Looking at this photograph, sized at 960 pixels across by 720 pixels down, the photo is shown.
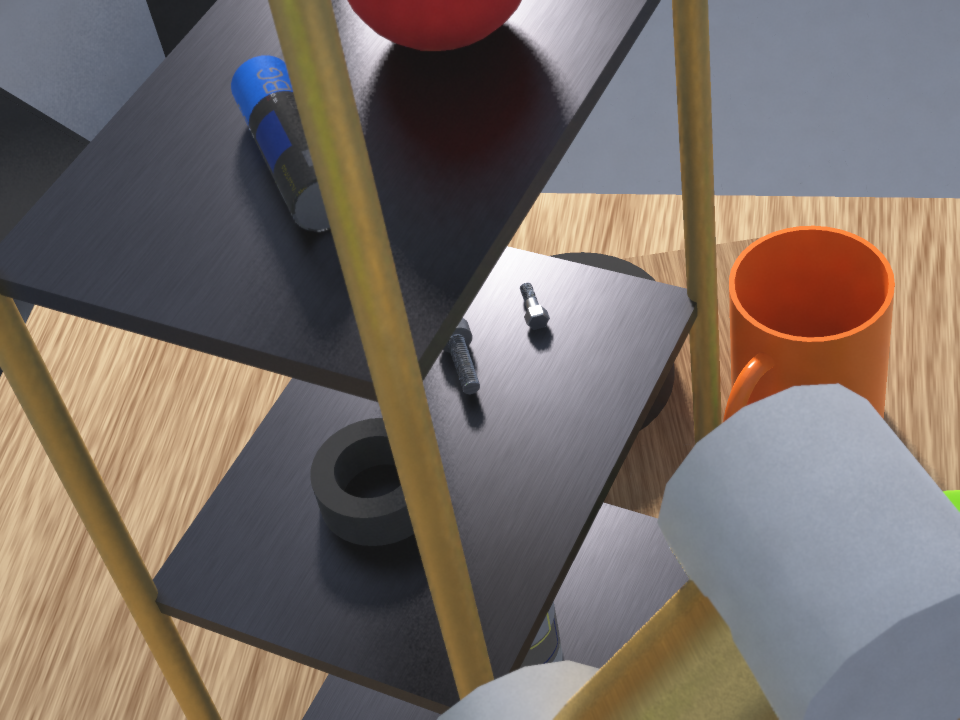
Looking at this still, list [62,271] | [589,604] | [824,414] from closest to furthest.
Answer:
1. [824,414]
2. [62,271]
3. [589,604]

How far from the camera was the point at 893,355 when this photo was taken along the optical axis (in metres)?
0.929

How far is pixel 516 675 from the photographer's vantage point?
399mm

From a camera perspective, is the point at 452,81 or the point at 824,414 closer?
the point at 824,414

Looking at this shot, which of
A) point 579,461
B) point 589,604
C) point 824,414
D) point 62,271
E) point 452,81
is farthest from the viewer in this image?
point 589,604

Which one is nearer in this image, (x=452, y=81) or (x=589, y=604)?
(x=452, y=81)

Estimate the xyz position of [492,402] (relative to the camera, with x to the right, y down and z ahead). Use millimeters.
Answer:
(5, 18, 688)

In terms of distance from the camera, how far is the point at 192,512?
3.017 feet

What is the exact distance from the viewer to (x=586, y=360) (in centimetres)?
69.7

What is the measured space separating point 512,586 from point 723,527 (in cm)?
28.6

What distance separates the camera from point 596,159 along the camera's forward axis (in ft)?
8.229

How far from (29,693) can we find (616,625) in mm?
314

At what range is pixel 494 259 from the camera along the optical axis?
0.489 metres

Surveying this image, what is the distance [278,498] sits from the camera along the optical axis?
0.668 meters

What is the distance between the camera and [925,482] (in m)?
0.344

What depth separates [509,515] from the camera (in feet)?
2.120

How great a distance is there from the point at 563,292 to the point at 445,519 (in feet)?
0.842

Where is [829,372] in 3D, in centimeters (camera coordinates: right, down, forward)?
(17.8, 0.6, 81.4)

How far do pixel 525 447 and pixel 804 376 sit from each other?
0.211 m

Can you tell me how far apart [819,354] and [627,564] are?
0.492 feet

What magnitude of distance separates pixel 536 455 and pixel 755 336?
197 mm

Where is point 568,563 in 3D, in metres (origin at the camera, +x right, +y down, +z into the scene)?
(0.035, 0.080, 0.632)
